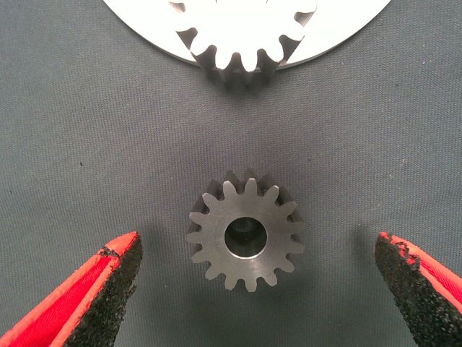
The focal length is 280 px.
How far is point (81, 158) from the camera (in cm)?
11.9
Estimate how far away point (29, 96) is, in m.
0.115
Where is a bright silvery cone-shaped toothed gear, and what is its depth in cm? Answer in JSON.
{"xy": [244, 36], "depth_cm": 7.7}
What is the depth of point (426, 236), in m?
0.121
